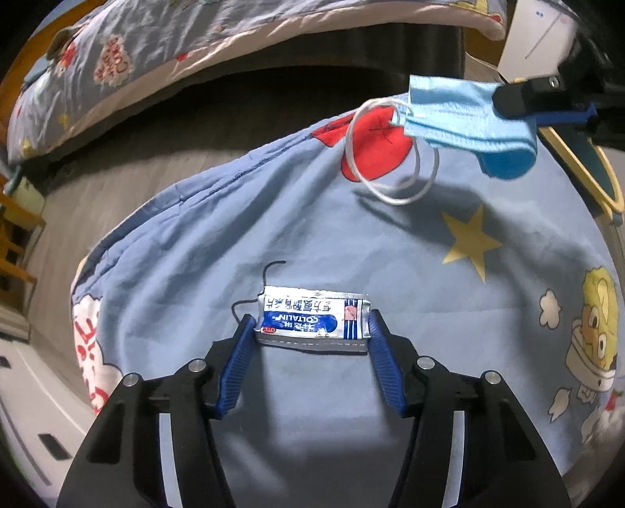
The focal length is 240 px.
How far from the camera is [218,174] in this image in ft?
0.493

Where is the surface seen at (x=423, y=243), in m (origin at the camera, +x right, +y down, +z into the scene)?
(0.066, -0.009, 0.133)

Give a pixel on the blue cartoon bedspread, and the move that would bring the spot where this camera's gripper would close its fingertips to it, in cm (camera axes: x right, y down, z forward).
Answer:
(274, 219), offset (-2.2, -5.7, 0.6)

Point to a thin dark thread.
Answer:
(264,277)

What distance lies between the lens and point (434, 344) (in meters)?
0.114

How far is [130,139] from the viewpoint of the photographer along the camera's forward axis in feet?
1.854

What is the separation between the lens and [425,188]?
14.3 cm

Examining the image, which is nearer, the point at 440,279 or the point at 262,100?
the point at 440,279

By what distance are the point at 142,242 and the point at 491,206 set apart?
244mm

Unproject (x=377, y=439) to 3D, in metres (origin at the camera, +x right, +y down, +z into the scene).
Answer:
(0.035, 0.096, 0.097)

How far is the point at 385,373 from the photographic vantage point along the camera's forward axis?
0.082m

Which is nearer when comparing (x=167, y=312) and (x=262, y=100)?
(x=167, y=312)

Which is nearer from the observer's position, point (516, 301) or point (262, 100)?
point (516, 301)

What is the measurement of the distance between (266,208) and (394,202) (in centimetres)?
7.7

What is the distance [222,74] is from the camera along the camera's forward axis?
1.263 ft

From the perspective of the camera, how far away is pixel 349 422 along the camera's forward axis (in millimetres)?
103

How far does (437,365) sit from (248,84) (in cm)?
80.9

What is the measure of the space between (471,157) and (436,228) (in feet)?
0.281

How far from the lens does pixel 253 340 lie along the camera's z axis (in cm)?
11.3
